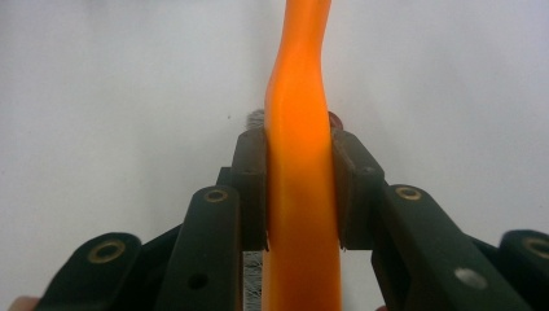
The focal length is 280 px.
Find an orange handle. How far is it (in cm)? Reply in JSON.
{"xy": [302, 281], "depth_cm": 7.9}
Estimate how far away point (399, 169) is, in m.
0.149
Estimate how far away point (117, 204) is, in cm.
15.6
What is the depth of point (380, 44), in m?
0.172
